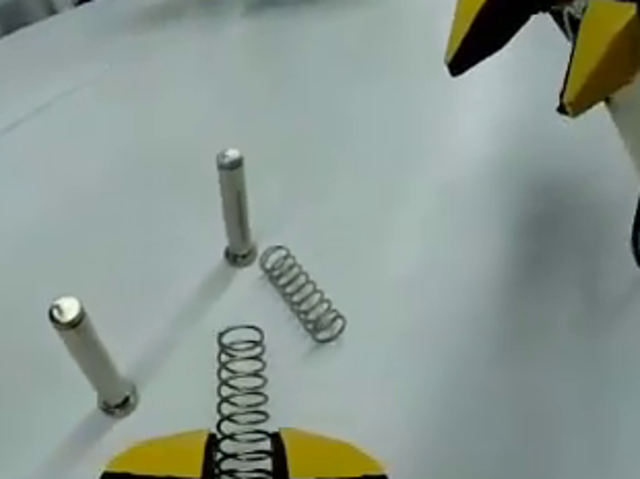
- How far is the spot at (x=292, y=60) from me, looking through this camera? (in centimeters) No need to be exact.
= 45
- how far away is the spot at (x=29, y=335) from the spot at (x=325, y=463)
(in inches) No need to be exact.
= 6
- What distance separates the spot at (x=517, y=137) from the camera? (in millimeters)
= 325
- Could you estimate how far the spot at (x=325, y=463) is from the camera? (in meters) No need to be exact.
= 0.09
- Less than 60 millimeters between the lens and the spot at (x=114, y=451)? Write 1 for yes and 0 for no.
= 0
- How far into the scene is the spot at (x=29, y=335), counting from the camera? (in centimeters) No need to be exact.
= 17
